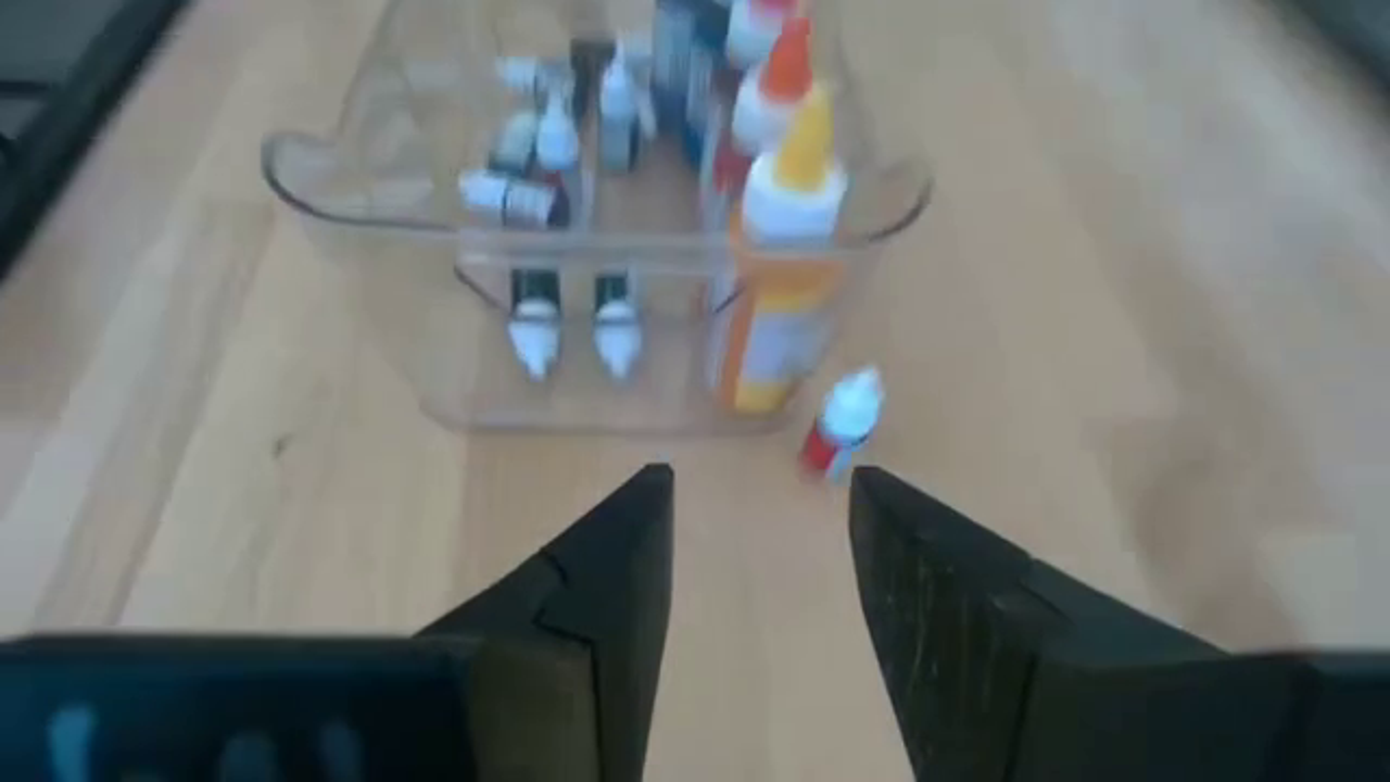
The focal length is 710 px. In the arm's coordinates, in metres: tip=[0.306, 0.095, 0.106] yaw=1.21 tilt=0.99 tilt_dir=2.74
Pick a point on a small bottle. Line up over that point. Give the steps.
Small bottle: at (848, 420)
Spot straight below the gripper: (709, 691)
Gap right in the image ≈ 0.043 m
Gap up in the image ≈ 0.076 m
Image right, in the arm's axes = (cos(yaw), sin(yaw)) = (cos(1.21), sin(1.21)) = (0.353, 0.936)
Image up, in the arm's axes = (-sin(yaw), cos(yaw)) = (-0.936, 0.353)
Move = gap right * image right + gap up * image up = 0.043 * (0.353, 0.936) + 0.076 * (-0.936, 0.353) = (-0.056, 0.067) m
Goal = tip + move = (0.306, 0.095) + (-0.056, 0.067) = (0.250, 0.162) m
Distance to move = sqrt((-0.056)^2 + 0.067^2) = 0.087 m
Lined up already (within 0.02 m)? 0.087 >= 0.02, so no
